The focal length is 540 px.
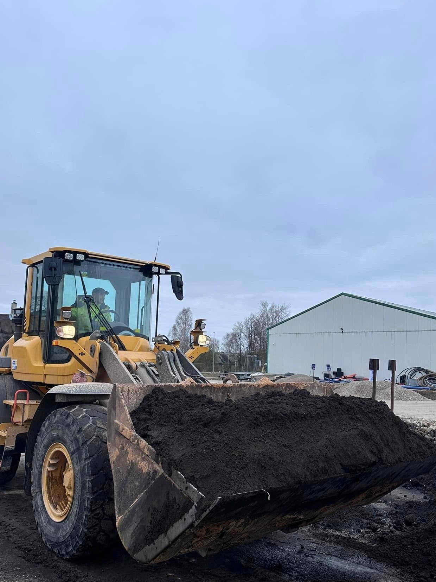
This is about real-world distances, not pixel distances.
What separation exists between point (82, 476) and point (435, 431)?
7249 mm

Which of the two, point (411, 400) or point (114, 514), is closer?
point (114, 514)

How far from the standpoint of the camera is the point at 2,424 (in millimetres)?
6088

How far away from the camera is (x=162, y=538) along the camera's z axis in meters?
3.07

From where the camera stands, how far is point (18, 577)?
3.99 m

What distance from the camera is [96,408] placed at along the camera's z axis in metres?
4.41

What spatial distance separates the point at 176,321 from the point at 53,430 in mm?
73587

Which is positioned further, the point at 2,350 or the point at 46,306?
the point at 2,350

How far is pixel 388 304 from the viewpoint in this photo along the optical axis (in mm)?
34810

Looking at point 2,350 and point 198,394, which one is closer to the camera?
point 198,394

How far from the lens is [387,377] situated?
34948mm

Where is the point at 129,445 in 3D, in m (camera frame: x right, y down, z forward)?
(-0.58, 1.01, 3.48)

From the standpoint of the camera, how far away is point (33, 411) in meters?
5.89

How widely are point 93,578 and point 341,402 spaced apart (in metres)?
2.37

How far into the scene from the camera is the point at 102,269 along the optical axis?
6.04m

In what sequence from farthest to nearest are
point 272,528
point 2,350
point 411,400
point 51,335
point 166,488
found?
point 411,400 > point 2,350 > point 51,335 > point 272,528 > point 166,488

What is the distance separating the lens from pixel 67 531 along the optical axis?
4070 mm

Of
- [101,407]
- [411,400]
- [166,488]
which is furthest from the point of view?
[411,400]

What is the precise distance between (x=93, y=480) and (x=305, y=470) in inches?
61.7

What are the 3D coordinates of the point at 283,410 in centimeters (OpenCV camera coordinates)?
(48, 89, 397)

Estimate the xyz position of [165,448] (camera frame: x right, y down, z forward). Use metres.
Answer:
(-0.33, 0.98, 3.33)

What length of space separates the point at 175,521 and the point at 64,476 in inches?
72.2

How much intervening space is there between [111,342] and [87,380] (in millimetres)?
569
